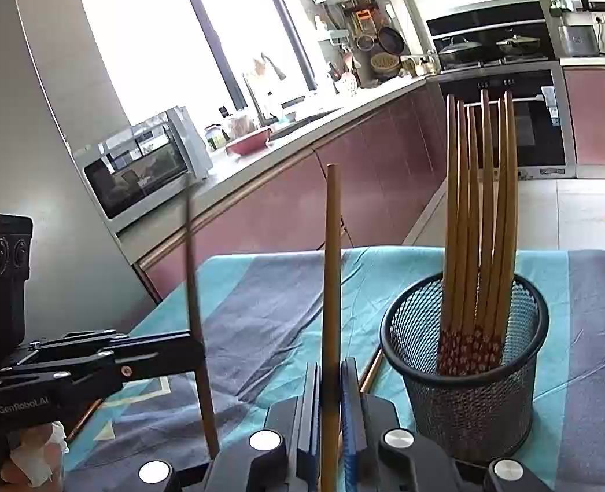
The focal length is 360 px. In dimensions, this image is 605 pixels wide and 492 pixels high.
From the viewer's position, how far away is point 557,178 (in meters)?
1.856

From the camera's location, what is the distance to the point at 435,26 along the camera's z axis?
2158 mm

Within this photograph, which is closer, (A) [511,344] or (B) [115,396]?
(A) [511,344]

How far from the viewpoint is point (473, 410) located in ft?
0.467

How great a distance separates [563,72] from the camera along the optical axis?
1.475 metres

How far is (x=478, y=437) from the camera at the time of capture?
15.4 cm

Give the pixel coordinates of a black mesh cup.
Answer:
(469, 371)

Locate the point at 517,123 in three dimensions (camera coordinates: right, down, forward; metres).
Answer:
(1.324, -0.813, 1.852)

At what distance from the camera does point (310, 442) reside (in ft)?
0.248

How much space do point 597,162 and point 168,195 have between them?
2.343m

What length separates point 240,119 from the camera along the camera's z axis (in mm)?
1553

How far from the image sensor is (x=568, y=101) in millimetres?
1552

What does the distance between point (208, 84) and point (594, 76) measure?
2167 mm

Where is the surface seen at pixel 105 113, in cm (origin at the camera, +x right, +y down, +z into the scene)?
(-77.0, -53.2, 117.0)

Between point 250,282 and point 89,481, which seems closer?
point 89,481

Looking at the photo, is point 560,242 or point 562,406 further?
point 560,242

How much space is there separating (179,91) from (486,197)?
170.5 cm

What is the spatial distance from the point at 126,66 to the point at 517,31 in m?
2.322
